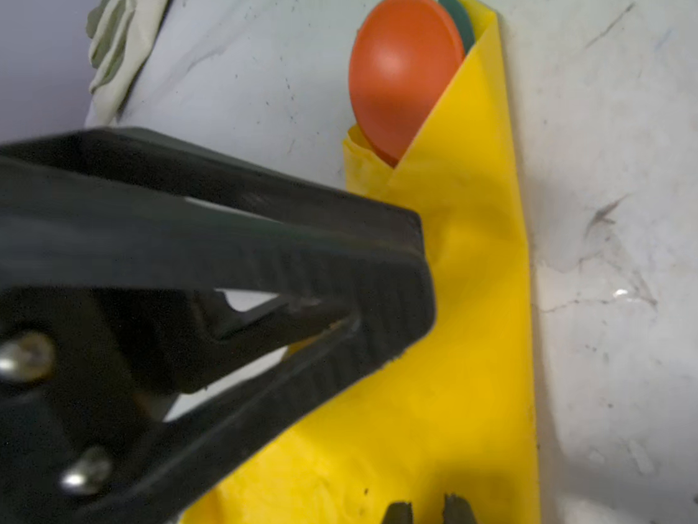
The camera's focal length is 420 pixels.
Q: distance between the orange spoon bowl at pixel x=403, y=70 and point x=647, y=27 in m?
0.062 m
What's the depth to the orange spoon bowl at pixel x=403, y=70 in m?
0.119 m
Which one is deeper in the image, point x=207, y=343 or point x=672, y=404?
point x=207, y=343
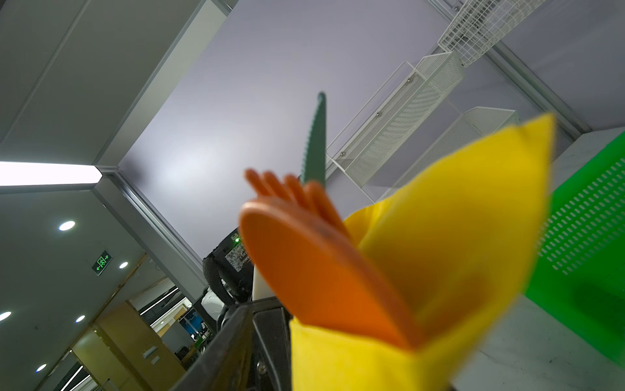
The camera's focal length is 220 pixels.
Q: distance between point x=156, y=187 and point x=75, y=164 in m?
0.197 m
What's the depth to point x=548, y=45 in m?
0.491 m
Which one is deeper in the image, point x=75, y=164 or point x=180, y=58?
point x=180, y=58
